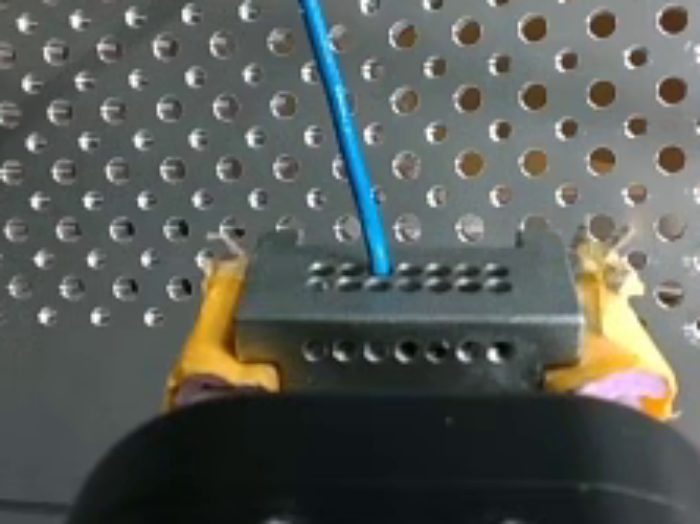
[request] In this image, which is closer: point (444, 10) or point (10, 271)?
[A] point (10, 271)
[B] point (444, 10)
[reply] B
[request] From where this photo was taken, how far away is point (92, 349)?
[A] 0.335 m
[B] 0.577 m
[reply] A
[request] Tell me if point (1, 437) is nearer to the camera than 0.5 m.
[A] No
[B] Yes
[reply] B
